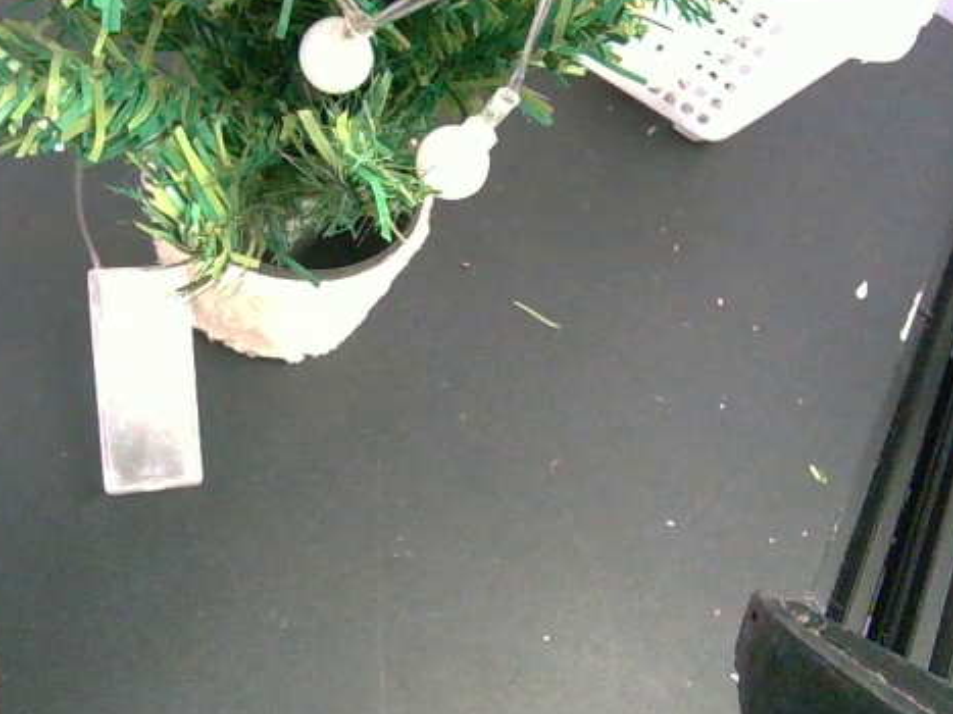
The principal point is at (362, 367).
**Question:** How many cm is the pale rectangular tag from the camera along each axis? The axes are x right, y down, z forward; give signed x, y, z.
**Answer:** (-7.6, 0.4, 28.0)

